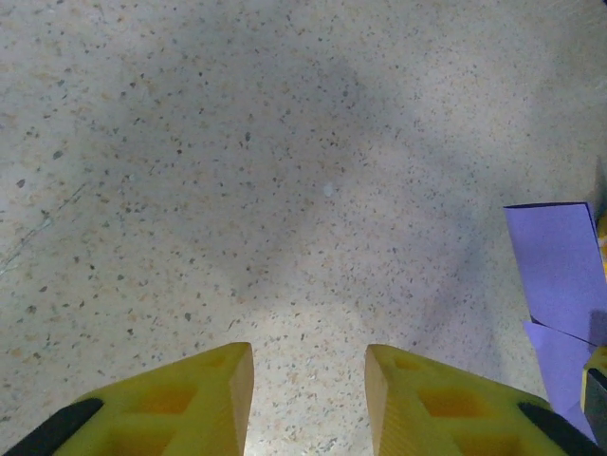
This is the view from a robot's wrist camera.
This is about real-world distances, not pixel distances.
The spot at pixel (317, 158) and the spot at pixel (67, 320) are 16.3 centimetres apart.
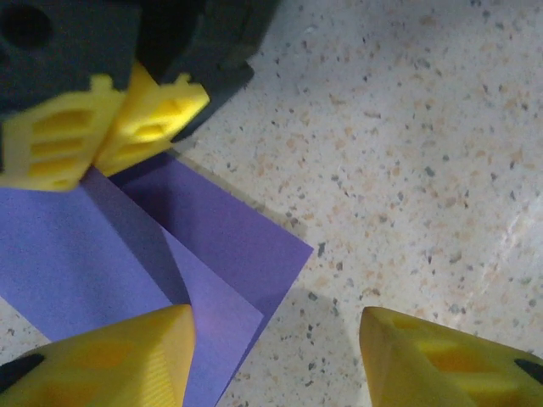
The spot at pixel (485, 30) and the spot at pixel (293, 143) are 8.1 centimetres apart.
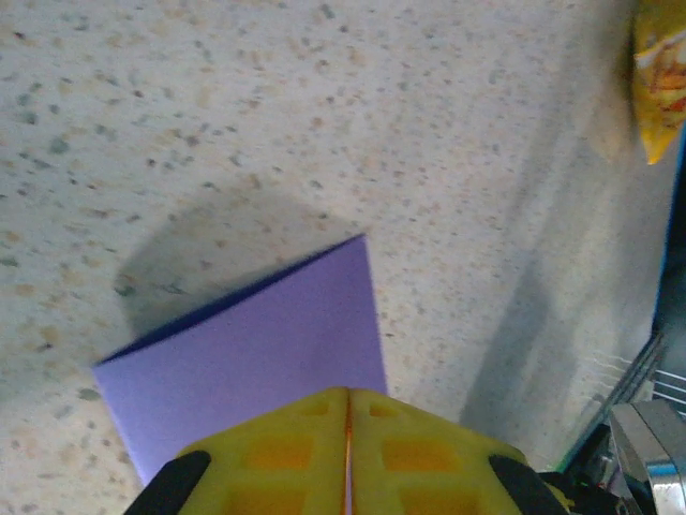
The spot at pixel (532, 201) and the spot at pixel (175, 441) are 21.5 centimetres apart.
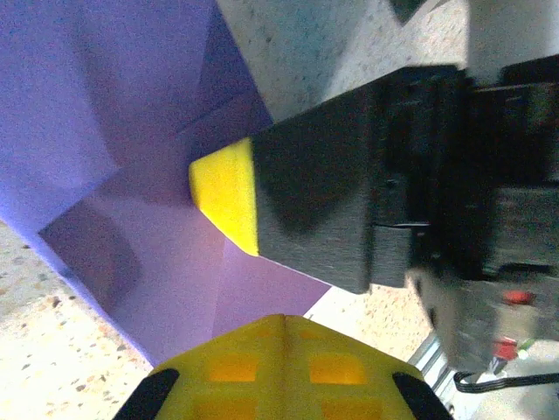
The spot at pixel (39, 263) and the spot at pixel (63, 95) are 5.0 centimetres apart.
